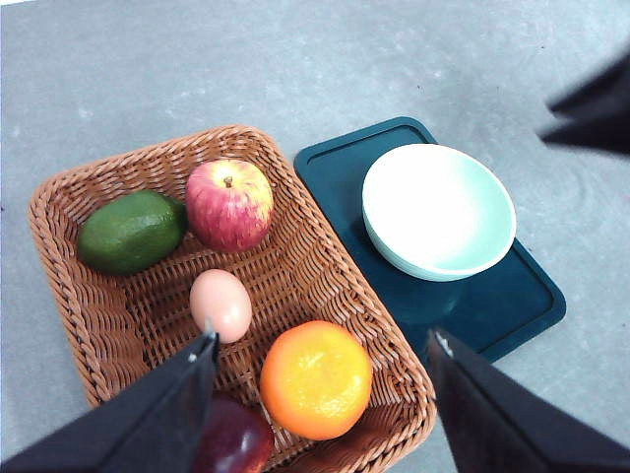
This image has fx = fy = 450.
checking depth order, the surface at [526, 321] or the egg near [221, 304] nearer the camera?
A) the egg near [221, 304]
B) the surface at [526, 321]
A
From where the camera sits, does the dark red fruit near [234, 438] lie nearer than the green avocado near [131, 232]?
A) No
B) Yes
B
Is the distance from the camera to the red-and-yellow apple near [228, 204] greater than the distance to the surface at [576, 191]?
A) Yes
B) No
B
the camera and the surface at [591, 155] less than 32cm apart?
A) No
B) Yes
A
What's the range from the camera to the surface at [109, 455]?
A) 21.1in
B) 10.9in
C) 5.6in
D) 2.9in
D
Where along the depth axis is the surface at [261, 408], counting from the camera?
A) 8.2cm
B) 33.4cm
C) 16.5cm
B
